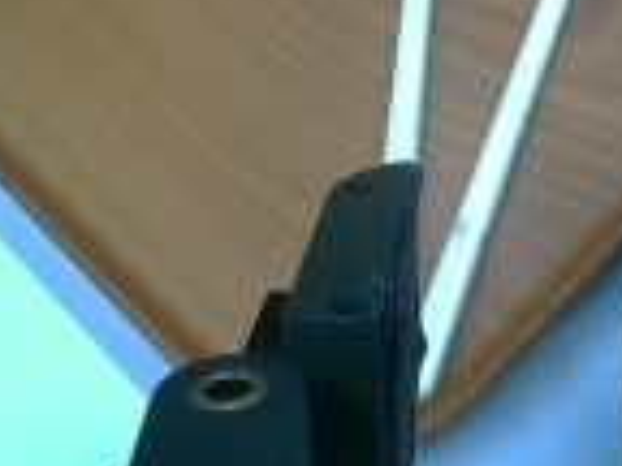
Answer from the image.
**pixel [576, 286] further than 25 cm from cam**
No

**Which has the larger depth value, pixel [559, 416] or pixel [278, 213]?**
Pixel [278, 213] is deeper.

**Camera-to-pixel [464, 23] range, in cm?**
That's 22.1 cm.

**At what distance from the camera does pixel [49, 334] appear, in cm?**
Roughly 20.5 cm from the viewpoint.

